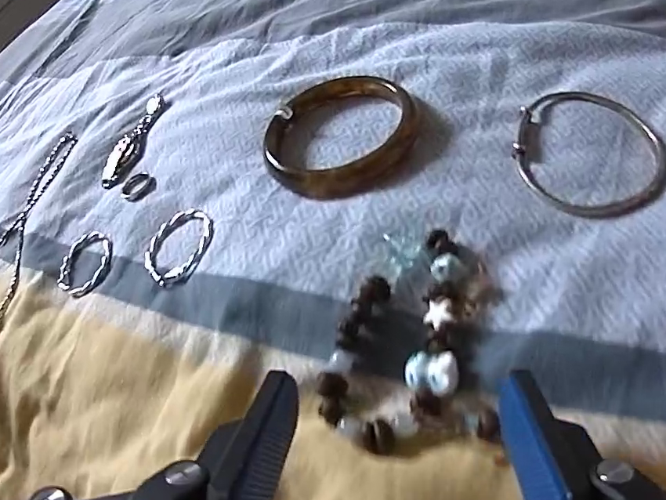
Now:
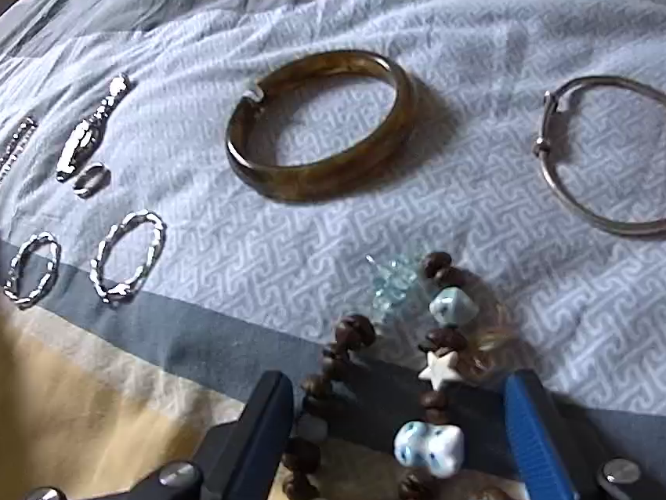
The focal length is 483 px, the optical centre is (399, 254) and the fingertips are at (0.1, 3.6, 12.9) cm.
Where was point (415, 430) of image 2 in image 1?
[420, 359]
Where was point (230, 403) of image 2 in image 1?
[277, 353]
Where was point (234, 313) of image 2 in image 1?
[278, 282]
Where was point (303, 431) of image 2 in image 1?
[335, 367]
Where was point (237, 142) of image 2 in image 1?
[273, 151]
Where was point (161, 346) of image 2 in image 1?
[215, 313]
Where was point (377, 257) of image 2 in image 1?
[391, 235]
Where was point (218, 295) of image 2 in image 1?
[264, 269]
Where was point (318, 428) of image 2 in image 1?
[346, 364]
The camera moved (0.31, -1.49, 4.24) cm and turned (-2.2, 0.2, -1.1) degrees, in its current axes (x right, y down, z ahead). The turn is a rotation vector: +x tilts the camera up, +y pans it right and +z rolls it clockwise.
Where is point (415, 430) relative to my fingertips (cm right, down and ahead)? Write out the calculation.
Match in image 1: (420, 359)
Lens distortion: small
With the camera's turn undone = (420, 359) rotated by (2.2, -0.2, 1.1) degrees = (416, 340)
Disparity in y = 340 - 430 = -90 px
Pixels from centre = 340 - 254 = 86 px
Depth = (focal length * move down - pixels from centre * move ahead) / disparity = (483 * (-1.49) - 86 * 4.24) / (-90) = (-719.67 - 364.64) / (-90) = -1084.31 / (-90) = 12.0 cm
Right of the camera: about 0.4 cm
Down from the camera: about 4.6 cm
Offset = (right, down, depth) - fingertips = (0.4, 4.6, 12.0) - (0.1, 3.6, 12.9) = (0.3, 1.0, -0.9) cm
Between the fingers? yes
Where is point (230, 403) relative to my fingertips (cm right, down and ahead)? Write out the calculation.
Match in image 1: (277, 353)
Lens distortion: too large to triangulate
Depth by eye: about 12.9 cm
Right of the camera: about -4.9 cm
Down from the camera: about 4.3 cm
Offset = (right, down, depth) - fingertips = (-4.9, 4.3, 12.9) - (0.1, 3.6, 12.9) = (-5.0, 0.7, 0.0) cm
Between the fingers? maybe
